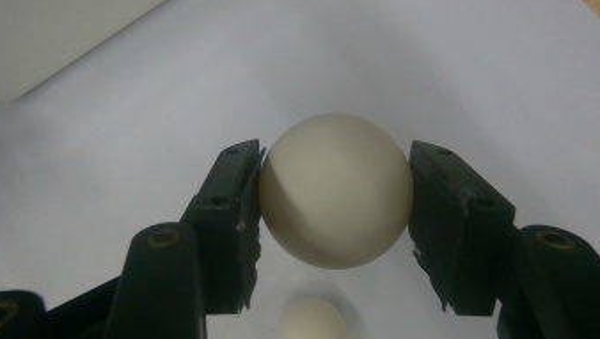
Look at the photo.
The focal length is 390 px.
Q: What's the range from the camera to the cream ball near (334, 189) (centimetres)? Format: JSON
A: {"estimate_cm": 7.6}
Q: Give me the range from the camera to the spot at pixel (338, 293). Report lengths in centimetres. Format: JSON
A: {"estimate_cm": 24.4}
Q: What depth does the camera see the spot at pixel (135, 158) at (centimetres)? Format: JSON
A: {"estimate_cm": 25.3}
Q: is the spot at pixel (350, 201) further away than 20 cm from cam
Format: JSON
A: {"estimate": false}
